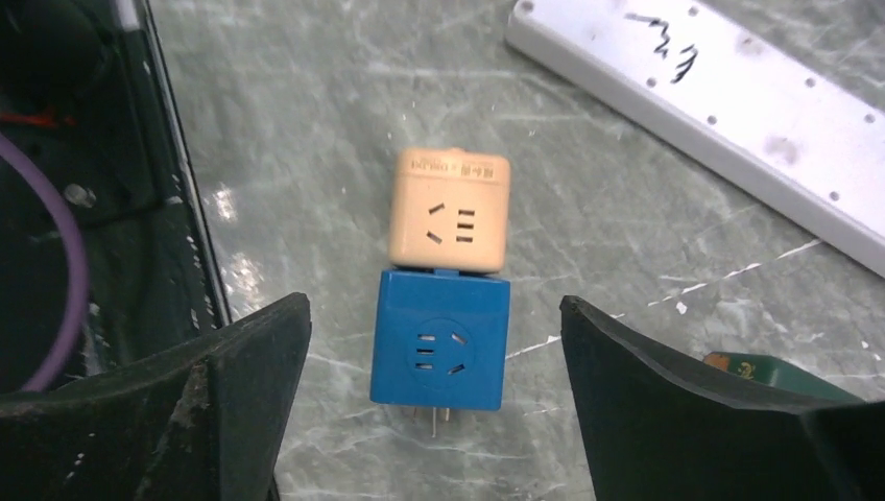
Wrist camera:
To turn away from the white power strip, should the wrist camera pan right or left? left
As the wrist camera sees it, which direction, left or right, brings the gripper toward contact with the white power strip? right
